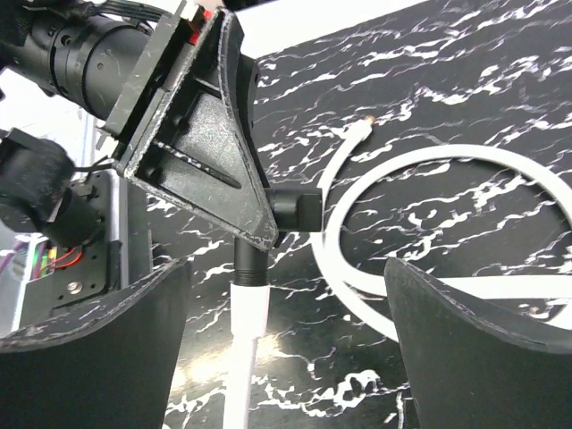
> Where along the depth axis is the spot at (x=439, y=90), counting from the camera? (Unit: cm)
48 cm
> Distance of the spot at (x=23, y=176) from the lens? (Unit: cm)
33 cm
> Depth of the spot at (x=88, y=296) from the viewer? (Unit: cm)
40 cm
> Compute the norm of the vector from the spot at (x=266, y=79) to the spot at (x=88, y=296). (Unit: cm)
41 cm
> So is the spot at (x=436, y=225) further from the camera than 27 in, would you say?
No
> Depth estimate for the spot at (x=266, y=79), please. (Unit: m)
0.57 m
